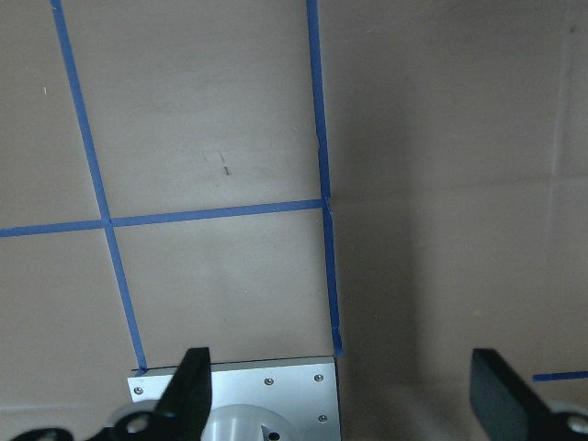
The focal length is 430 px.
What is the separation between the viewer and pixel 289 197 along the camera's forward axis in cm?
45.8

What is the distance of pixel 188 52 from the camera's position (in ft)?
1.353

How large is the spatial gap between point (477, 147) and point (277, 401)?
1.208 feet

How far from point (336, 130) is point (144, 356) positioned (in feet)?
1.161

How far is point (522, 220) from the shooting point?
46.4 cm

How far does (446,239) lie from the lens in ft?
1.547

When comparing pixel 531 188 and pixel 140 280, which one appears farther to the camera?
pixel 140 280

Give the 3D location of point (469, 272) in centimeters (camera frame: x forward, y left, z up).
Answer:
(48.4, -18.9, -6.0)

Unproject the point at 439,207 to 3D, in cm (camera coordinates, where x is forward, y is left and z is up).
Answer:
(46.0, -14.8, 1.3)

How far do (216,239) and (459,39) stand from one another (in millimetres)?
318

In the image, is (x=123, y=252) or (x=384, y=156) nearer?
(x=384, y=156)

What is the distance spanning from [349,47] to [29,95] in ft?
1.047

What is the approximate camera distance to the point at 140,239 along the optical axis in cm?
47.4

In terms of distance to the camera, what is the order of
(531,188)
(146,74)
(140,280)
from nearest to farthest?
(146,74) < (531,188) < (140,280)

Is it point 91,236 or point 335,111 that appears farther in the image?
point 91,236

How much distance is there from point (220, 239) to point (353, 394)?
25.8cm

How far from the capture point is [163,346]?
518 millimetres

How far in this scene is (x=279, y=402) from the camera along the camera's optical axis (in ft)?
1.705

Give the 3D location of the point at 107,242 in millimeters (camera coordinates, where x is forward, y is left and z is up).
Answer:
(476, 216, -25)

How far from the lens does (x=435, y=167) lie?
447mm

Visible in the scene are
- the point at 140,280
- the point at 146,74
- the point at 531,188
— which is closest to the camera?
the point at 146,74

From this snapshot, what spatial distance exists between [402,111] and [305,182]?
121 mm

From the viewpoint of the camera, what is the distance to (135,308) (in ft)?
1.646
